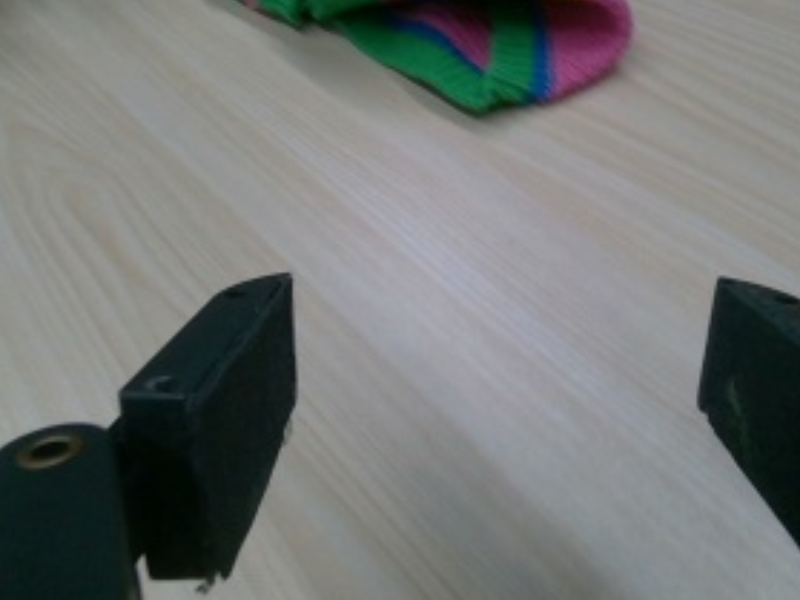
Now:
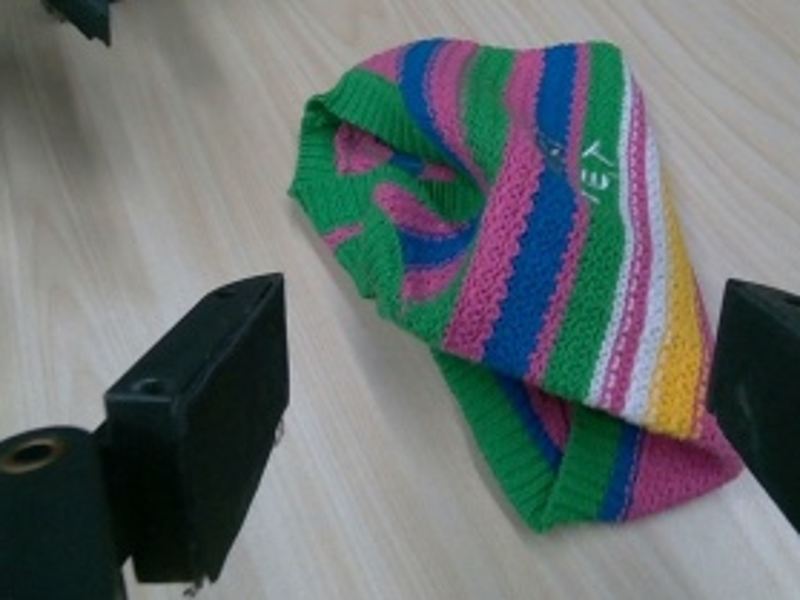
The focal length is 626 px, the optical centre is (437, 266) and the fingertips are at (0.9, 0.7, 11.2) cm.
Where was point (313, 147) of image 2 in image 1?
out of view
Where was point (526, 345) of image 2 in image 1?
out of view
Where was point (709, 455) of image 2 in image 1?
[603, 11]
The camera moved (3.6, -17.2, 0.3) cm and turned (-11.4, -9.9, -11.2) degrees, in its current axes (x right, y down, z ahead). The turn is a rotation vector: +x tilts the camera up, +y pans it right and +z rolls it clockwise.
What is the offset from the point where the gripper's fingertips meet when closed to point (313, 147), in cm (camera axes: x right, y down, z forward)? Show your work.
Match in image 1: out of view, so can't triangulate
Depth ≈ 27.1 cm
Right of the camera = (x − centre x) × depth / focal length = (313 − 437) × 27.1 / 626 = -5.4 cm
Down from the camera = (y − centre y) × depth / focal length = (147 − 266) × 27.1 / 626 = -5.2 cm
Offset = (right, down, depth) − fingertips = (-5.4, -5.2, 27.1) − (0.9, 0.7, 11.2) = (-6.3, -5.9, 15.9) cm
Between the fingers? no
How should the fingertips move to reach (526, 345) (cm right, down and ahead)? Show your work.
Match in image 1: out of view, so can't triangulate
Depth ≈ 18.6 cm
Right of the camera = (x − centre x) × depth / focal length = (526 − 437) × 18.6 / 626 = 2.6 cm
Down from the camera = (y − centre y) × depth / focal length = (345 − 266) × 18.6 / 626 = 2.3 cm
Offset = (right, down, depth) − fingertips = (2.6, 2.3, 18.6) − (0.9, 0.7, 11.2) = (1.7, 1.6, 7.4) cm
Between the fingers? no
